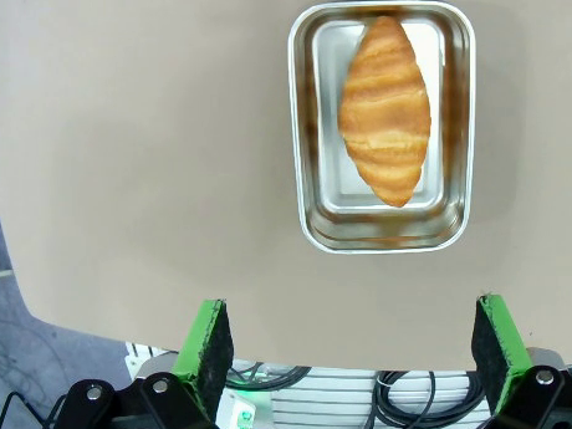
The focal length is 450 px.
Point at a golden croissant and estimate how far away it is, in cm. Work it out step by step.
Position in the image: (384, 113)
Endpoints: (371, 189), (402, 28)
Apparent size = sqrt((402 - 371)^2 + (189 - 28)^2) = 164 px
Actual size ≈ 12.4 cm
Depth = focal length * actual size / apparent size = 450 * 12.4 / 164 = 34.0 cm
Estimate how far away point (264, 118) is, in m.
0.365
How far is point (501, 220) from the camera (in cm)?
38.8
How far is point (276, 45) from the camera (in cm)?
34.3
